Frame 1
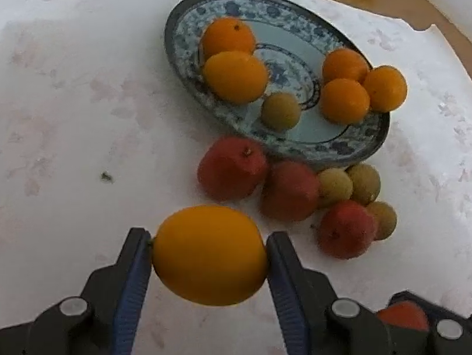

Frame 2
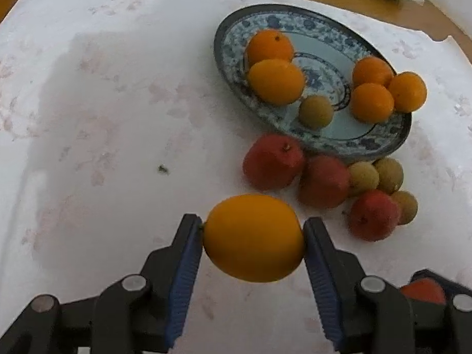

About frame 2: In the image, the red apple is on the right.
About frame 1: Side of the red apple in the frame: right.
